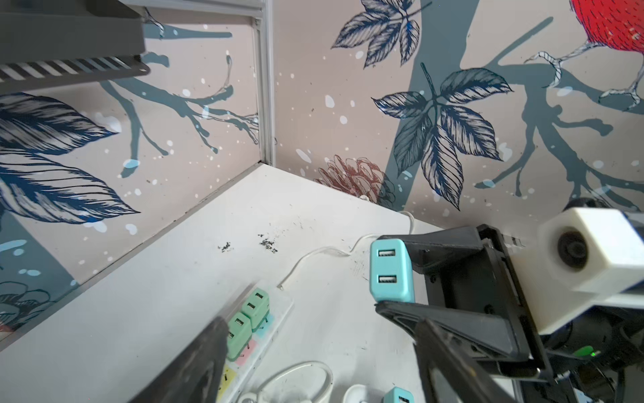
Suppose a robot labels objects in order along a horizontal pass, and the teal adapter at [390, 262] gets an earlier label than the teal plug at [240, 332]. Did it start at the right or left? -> right
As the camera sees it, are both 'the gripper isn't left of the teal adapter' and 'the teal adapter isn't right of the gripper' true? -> no
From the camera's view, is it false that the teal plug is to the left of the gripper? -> no
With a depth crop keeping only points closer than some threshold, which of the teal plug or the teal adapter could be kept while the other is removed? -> the teal adapter
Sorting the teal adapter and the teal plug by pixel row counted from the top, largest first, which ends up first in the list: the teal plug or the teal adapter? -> the teal plug
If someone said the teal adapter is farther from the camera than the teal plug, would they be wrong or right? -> wrong
